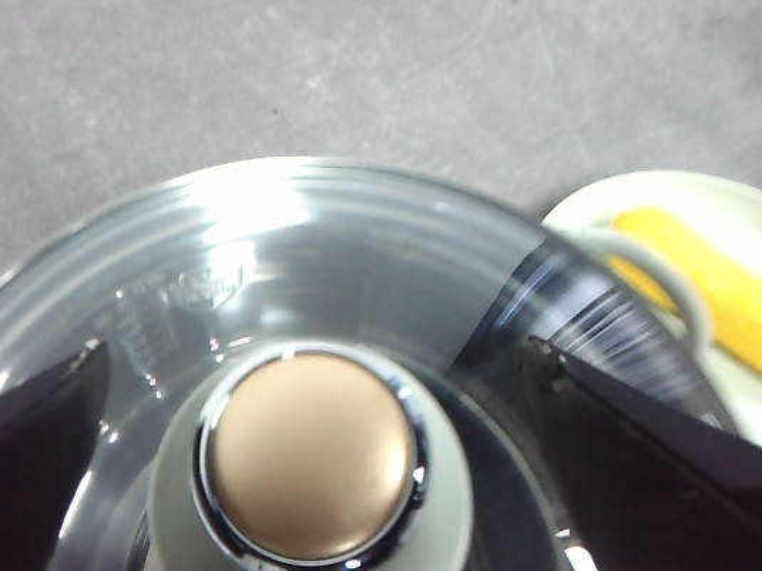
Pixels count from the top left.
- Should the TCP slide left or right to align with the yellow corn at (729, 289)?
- Right, no doubt.
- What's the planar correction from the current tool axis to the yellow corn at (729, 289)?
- Move 0.205 m to the right and 0.070 m down.
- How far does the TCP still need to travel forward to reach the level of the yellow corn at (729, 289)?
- 0.179 m.
